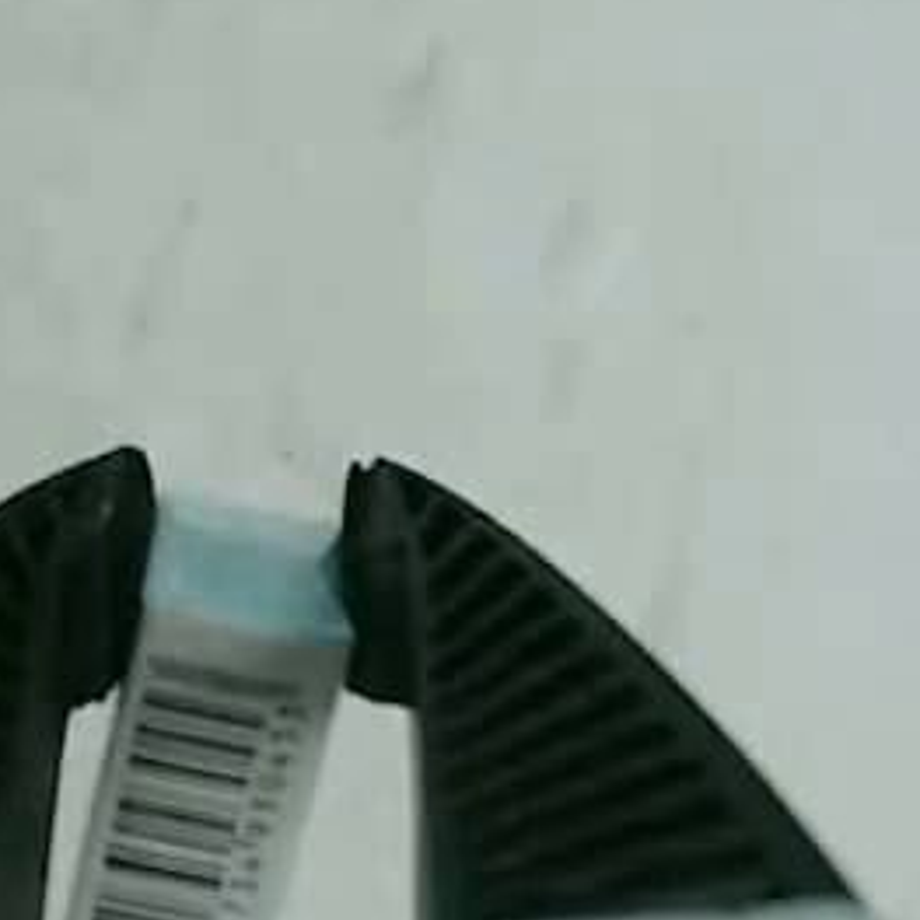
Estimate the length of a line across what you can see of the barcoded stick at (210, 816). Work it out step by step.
True span: about 1.7 cm
Edge pixels: (96, 788), (300, 838)
Span in pixels = sqrt((300 - 96)^2 + (838 - 788)^2) = 210 px
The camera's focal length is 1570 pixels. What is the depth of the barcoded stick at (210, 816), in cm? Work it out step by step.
Distance = focal length * true span / span in pixels = 1570 * 1.7 / 210 = 12.7 cm
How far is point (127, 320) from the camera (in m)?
0.256
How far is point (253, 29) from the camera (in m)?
0.248
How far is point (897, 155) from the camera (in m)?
0.259
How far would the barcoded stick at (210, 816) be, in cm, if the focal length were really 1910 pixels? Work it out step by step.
Distance = focal length * true span / span in pixels = 1910 * 1.7 / 210 = 15.5 cm
